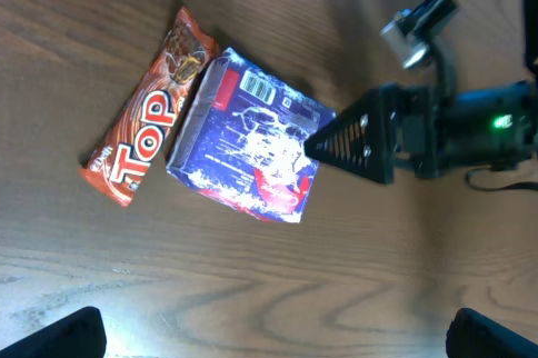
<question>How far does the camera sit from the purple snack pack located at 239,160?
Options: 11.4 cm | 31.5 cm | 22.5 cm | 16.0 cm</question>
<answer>31.5 cm</answer>
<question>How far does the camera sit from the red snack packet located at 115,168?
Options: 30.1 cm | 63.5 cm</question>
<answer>30.1 cm</answer>
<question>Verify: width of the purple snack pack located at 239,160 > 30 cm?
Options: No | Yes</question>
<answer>No</answer>
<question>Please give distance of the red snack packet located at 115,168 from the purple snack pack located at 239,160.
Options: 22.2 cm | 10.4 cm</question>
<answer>10.4 cm</answer>
